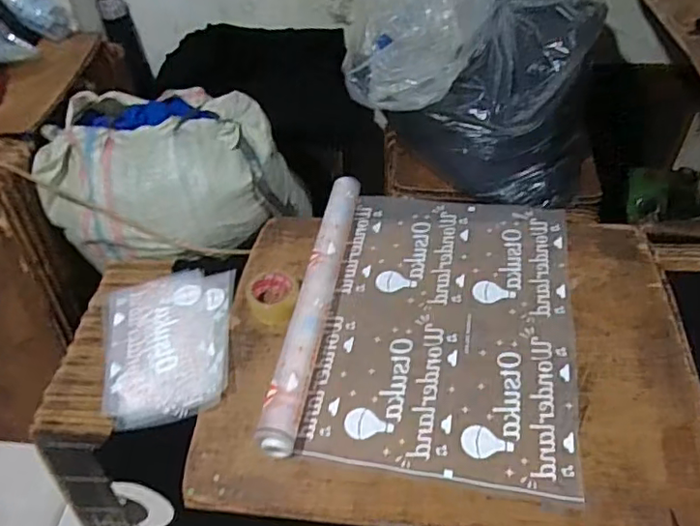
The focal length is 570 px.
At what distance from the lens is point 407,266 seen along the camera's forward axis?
1111 mm

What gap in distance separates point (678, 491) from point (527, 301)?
0.371 metres

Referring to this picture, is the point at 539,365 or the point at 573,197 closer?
the point at 539,365

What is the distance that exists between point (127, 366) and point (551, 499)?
72.1 centimetres

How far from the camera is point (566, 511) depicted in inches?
30.93

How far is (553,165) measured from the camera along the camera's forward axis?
1.282 metres

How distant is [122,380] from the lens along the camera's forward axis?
98.8 cm

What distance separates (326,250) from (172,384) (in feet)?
1.194

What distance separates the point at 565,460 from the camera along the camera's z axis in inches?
32.73

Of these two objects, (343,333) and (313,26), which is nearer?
(343,333)

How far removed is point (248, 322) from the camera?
103.5cm

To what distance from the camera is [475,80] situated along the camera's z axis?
108.3cm

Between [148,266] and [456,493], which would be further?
[148,266]

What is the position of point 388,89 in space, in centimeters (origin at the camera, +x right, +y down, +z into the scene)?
(7.1, -32.2, 106.1)

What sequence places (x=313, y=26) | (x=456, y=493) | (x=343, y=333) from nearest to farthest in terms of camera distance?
(x=456, y=493) < (x=343, y=333) < (x=313, y=26)

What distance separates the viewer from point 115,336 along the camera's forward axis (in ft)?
3.462

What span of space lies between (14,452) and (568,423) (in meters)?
1.470

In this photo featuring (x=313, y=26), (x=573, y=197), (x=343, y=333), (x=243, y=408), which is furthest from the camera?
(x=313, y=26)

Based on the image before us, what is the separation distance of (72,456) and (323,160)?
3.274ft

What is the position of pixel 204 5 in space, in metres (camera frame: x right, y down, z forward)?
(-0.422, -0.747, 1.658)

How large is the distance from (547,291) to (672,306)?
0.694 ft

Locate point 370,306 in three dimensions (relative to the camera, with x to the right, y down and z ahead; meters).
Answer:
(0.038, 0.079, 1.054)

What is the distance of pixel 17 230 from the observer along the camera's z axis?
1.180 meters
